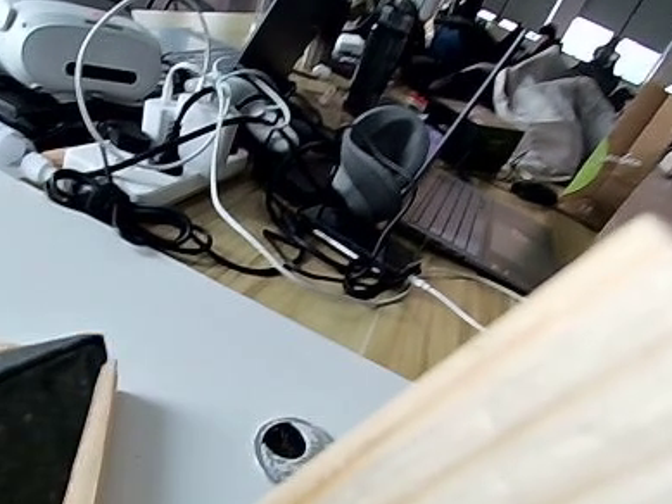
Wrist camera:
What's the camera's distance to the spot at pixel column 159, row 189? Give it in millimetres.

412 mm

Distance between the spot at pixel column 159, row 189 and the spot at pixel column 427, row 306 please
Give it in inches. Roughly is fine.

9 in

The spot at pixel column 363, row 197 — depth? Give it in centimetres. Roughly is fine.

51 cm

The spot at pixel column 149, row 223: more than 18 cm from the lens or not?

yes

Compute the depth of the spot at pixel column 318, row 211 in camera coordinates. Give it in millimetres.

493 mm

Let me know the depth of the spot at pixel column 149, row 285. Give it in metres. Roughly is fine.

0.33 m

